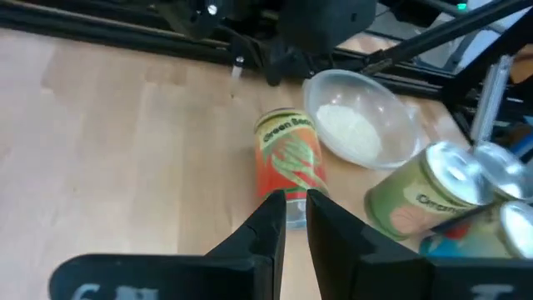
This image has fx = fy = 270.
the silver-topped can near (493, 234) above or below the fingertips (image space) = below
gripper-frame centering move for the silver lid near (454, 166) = 159 mm right, 40 mm down
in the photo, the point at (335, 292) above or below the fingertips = below
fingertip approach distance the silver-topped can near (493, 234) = 93 mm
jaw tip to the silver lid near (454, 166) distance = 209 mm
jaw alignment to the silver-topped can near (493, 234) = 179 mm right, 87 mm down
